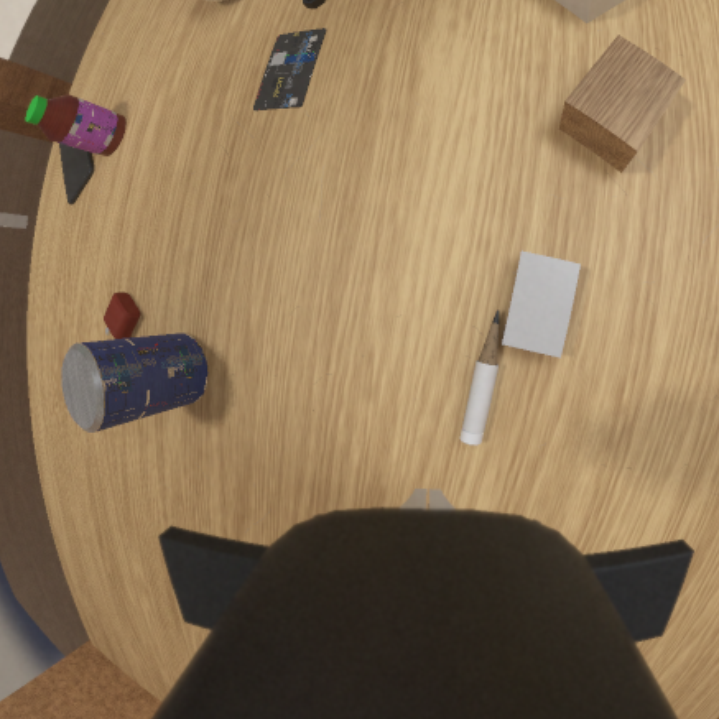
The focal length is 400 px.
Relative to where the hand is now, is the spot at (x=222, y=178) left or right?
left
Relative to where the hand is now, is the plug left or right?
left
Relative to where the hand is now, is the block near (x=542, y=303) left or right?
right
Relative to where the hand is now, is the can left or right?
left
